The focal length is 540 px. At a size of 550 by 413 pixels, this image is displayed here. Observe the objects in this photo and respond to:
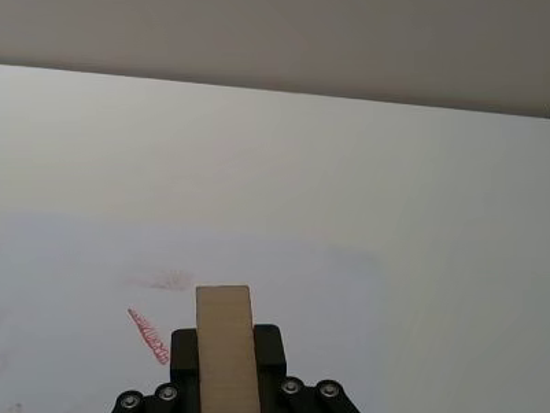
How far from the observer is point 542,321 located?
26.7 cm

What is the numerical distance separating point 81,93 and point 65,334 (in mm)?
228

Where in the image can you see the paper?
(36,343)

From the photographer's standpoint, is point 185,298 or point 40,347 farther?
point 185,298

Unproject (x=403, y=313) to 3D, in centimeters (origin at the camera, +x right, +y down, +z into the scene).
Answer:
(6.1, 5.1, 26.6)

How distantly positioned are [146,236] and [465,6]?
9.73 inches

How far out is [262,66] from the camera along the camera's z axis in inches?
16.23

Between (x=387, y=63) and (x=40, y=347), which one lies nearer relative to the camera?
(x=40, y=347)

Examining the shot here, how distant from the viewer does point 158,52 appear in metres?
0.422

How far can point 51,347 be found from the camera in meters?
0.238

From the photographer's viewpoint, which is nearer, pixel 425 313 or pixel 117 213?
pixel 425 313

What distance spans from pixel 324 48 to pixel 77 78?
200mm

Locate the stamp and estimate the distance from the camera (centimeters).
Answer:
(225, 367), 15.5 centimeters

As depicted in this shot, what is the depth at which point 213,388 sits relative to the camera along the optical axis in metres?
0.152

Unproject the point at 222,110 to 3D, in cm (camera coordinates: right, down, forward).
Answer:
(-3.9, -7.1, 39.5)

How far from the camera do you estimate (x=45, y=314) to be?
0.825 feet

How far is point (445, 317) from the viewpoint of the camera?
0.266 meters

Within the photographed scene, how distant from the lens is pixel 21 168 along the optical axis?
33.9 cm

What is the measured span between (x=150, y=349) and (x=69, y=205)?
0.386 feet
